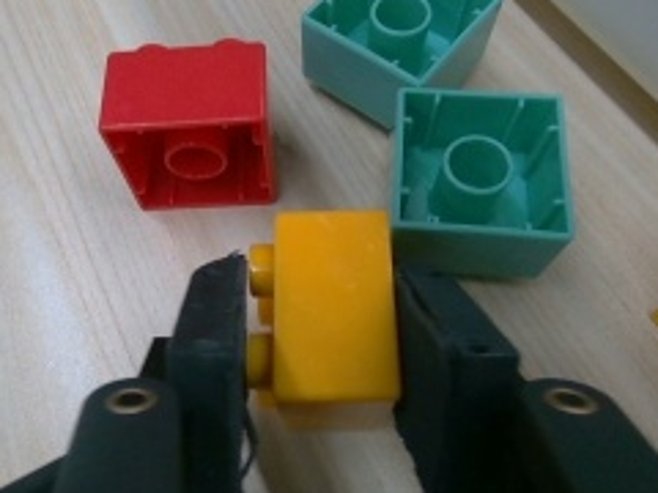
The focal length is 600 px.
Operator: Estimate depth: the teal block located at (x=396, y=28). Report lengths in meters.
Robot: It's 0.136 m away.
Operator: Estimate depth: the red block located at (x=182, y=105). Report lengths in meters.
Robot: It's 0.112 m away.
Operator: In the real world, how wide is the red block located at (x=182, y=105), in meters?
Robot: Roughly 0.031 m.
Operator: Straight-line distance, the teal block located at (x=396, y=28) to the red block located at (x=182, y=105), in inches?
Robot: Just about 2.2 in.
